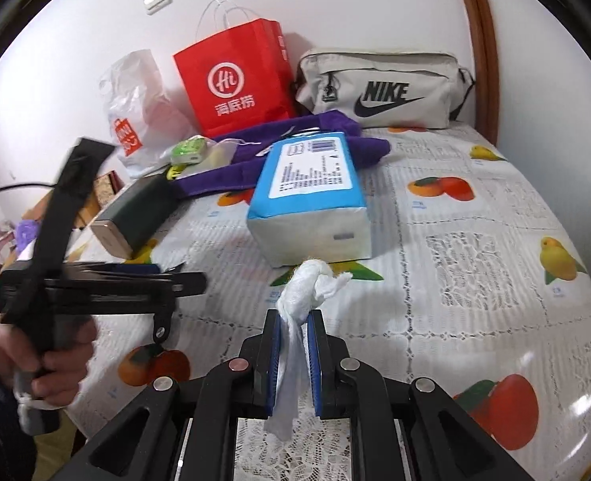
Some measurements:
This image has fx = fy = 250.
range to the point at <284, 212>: 17.3 centimetres
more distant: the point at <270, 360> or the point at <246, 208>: the point at <246, 208>
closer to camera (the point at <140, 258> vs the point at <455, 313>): the point at <455, 313>
